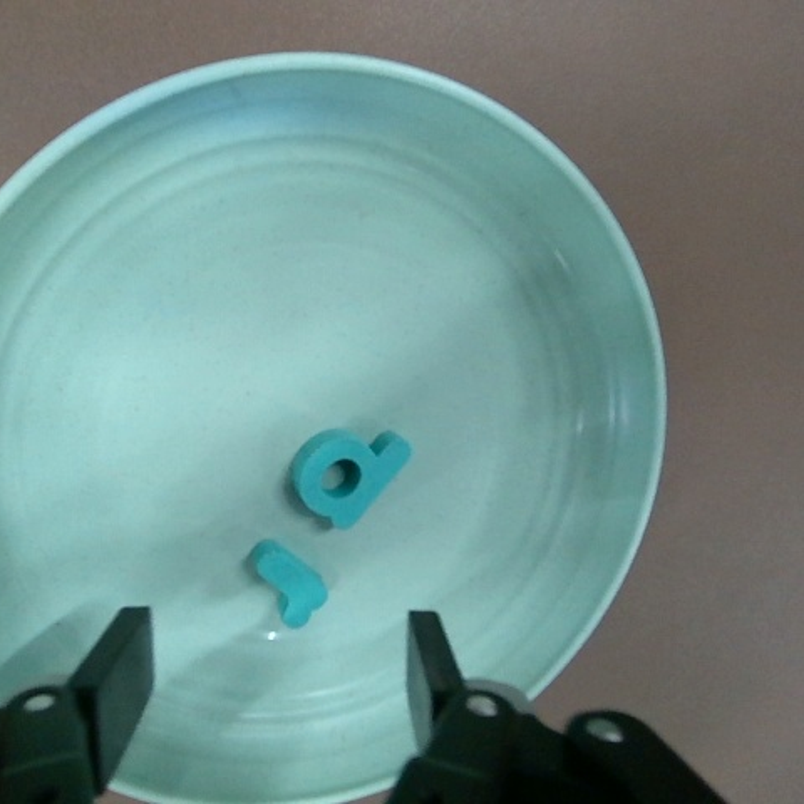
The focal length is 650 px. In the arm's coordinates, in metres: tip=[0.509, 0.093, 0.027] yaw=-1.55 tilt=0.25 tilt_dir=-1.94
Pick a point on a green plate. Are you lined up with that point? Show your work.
Green plate: at (87, 302)
Where the gripper would land: (267, 592)
Offset right in the picture: about -0.042 m
Offset up in the picture: about 0.084 m
Picture right, in the arm's axes = (cos(yaw), sin(yaw)) = (cos(-1.55), sin(-1.55)) = (0.021, -1.000)
Picture up, in the arm's axes = (-sin(yaw), cos(yaw)) = (1.000, 0.021)
Move = offset right * picture right + offset up * picture up = -0.042 * (0.021, -1.000) + 0.084 * (1.000, 0.021) = (0.083, 0.044) m
Target = tip + move = (0.509, 0.093) + (0.083, 0.044) = (0.592, 0.137) m
Length of the move = sqrt(0.083^2 + 0.044^2) = 0.094 m
Lined up (within 0.02 m)? 0.094 >= 0.02, so no
